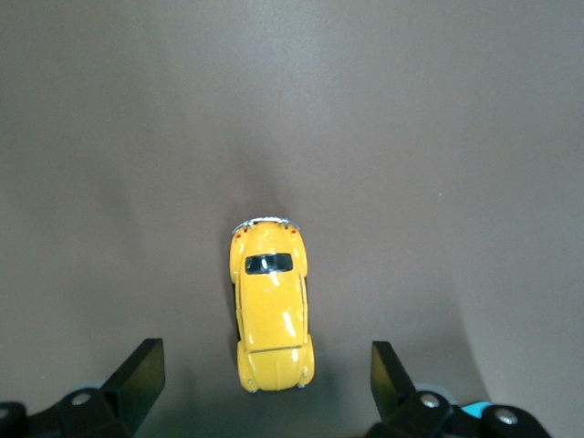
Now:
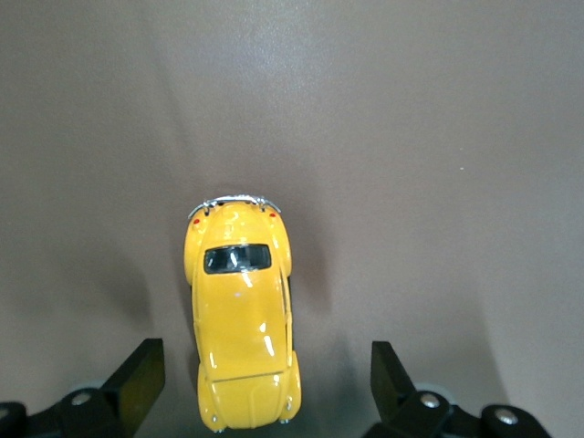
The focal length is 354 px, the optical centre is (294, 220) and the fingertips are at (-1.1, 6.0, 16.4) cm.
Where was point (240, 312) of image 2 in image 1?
[270, 303]
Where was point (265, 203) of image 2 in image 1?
[288, 222]
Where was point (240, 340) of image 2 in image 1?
[269, 323]
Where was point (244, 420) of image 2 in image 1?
[272, 383]
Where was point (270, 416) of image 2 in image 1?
[291, 381]
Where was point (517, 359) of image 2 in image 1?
[488, 345]
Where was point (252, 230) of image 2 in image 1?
[278, 243]
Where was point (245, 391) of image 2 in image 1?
[273, 361]
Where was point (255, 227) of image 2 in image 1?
[281, 241]
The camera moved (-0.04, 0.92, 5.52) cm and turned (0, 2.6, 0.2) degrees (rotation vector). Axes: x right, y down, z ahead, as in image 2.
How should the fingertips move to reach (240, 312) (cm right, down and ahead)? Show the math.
Match in image 1: (270, 303)
Lens distortion: small
Without the rotation = (270, 303) rotated by (0, -2.6, -0.2) degrees = (254, 303)
Parallax in x = 254 − 240 = 14 px
Pixels from centre = 254 − 294 = -40 px
Depth = (focal length × move right − pixels from centre × move ahead) ÷ parallax = (354 × (-0.04) − (-40) × 5.52) ÷ 14 = (-14.16 − (-220.8)) ÷ 14 = 206.64 ÷ 14 = 14.8 cm
Right of the camera = (x − centre x) × depth ÷ focal length = (240 − 294) × 14.8 ÷ 354 = -2.3 cm
Down from the camera = (y − centre y) × depth ÷ focal length = (312 − 220) × 14.8 ÷ 354 = 3.8 cm
From the fingertips = (right, down, depth) − fingertips = (-2.3, 3.8, 14.8) − (-1.1, 6.0, 16.4) = (-1.2, -2.2, -1.6) cm
Between the fingers? no
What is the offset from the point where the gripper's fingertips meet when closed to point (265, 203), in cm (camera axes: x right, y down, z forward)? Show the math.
Match in image 1: (288, 222)
Lens distortion: small
Without the rotation = (288, 222) rotated by (0, -2.6, -0.2) degrees = (272, 222)
Parallax in y = 222 − 203 = 19 px
Pixels from centre = 222 − 220 = 2 px
Depth = (focal length × move down − pixels from centre × move ahead) ÷ parallax = (354 × 0.92 − 2 × 5.52) ÷ 19 = (325.68 − 11.04) ÷ 19 = 314.64 ÷ 19 = 16.6 cm
Right of the camera = (x − centre x) × depth ÷ focal length = (265 − 294) × 16.6 ÷ 354 = -1.4 cm
Down from the camera = (y − centre y) × depth ÷ focal length = (203 − 220) × 16.6 ÷ 354 = -0.8 cm
From the fingertips = (right, down, depth) − fingertips = (-1.4, -0.8, 16.6) − (-1.1, 6.0, 16.4) = (-0.3, -6.8, 0.2) cm
Between the fingers? no
